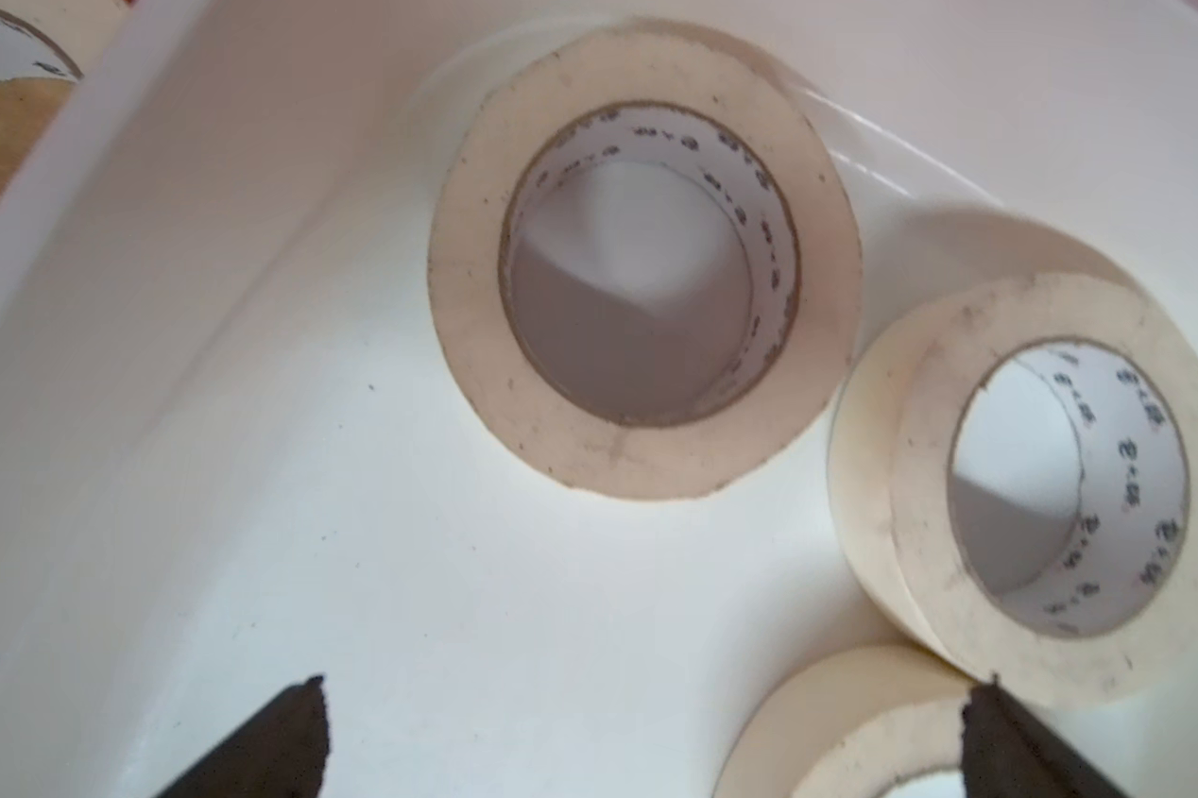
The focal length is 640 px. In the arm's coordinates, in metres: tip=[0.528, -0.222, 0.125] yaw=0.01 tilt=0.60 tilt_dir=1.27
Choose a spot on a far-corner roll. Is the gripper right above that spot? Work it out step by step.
Far-corner roll: at (644, 260)
Going straight down, the gripper lands at: (566, 569)
Error right in the image: about 0.024 m
Error up in the image: about 0.089 m
Image right, in the arm's axes = (cos(yaw), sin(yaw)) = (cos(0.01), sin(0.01)) = (1.000, 0.010)
Image up, in the arm's axes = (-sin(yaw), cos(yaw)) = (-0.010, 1.000)
Move = error right * image right + error up * image up = 0.024 * (1.000, 0.010) + 0.089 * (-0.010, 1.000) = (0.023, 0.089) m
New position = tip + move = (0.528, -0.222) + (0.023, 0.089) = (0.551, -0.133) m
Distance to move = sqrt(0.023^2 + 0.089^2) = 0.092 m
Lined up (within 0.02 m)? 0.092 >= 0.02, so no
